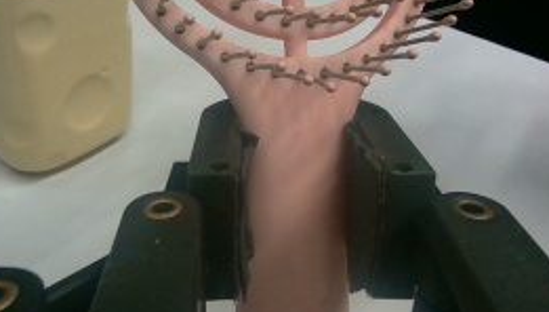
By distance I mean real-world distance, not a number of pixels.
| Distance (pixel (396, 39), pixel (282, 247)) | 47 millimetres |
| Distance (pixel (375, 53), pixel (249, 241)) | 45 millimetres |
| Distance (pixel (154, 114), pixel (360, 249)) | 255 millimetres |
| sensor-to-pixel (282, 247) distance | 94 millimetres |
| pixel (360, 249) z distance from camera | 85 millimetres |
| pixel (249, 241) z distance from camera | 93 millimetres |
